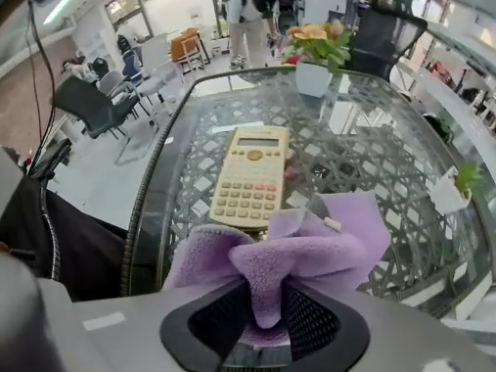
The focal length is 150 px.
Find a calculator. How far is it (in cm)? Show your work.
Location: (250, 175)
Edges: (222, 167), (284, 183)
Apparent size = sqrt((284 - 222)**2 + (183 - 167)**2) = 64 px
Actual size ~ 7.4 cm
Distance = focal length * actual size / apparent size = 150 * 7.4 / 64 = 17.3 cm
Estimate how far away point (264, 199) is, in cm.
15.0
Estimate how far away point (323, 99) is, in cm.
28.0
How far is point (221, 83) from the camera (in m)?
0.33
